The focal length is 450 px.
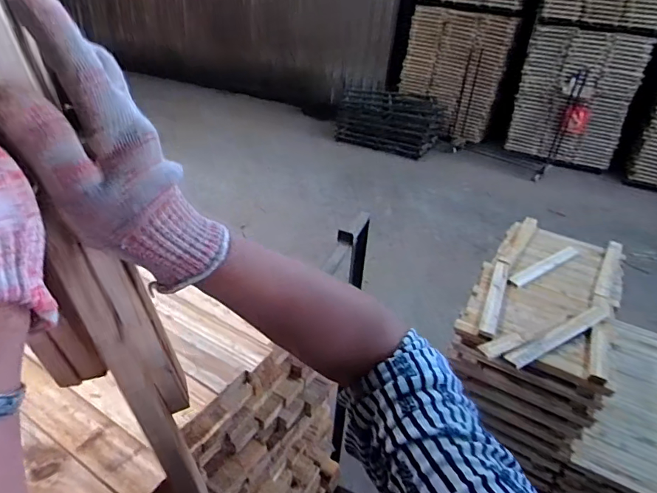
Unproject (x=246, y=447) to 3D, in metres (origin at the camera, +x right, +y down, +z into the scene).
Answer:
(-0.103, 0.255, 0.566)

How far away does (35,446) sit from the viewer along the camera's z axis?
41.2 cm

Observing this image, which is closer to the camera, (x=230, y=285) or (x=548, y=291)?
(x=230, y=285)

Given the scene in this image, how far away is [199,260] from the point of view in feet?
0.925

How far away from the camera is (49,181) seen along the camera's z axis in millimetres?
230

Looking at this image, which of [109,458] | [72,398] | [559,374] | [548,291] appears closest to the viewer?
[109,458]

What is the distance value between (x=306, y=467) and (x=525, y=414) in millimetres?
1040

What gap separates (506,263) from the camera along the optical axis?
1.887m

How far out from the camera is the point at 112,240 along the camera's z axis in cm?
24.7

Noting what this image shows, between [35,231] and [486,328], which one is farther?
[486,328]

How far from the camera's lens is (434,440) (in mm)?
305

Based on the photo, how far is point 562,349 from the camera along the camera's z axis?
1426 mm

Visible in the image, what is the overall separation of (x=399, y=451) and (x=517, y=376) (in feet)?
4.380

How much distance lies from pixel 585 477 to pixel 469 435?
1539 mm

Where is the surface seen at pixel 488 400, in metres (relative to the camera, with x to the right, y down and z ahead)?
(0.575, 0.554, 1.605)

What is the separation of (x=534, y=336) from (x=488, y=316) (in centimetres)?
15.9

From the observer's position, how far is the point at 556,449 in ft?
4.950

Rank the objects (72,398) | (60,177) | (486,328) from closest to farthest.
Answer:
(60,177)
(72,398)
(486,328)

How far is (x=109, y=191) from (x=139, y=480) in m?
0.285

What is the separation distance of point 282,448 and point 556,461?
1.287m

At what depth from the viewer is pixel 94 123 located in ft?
0.793

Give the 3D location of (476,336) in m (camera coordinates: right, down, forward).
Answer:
(0.504, 0.308, 1.520)

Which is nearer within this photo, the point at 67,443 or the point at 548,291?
the point at 67,443
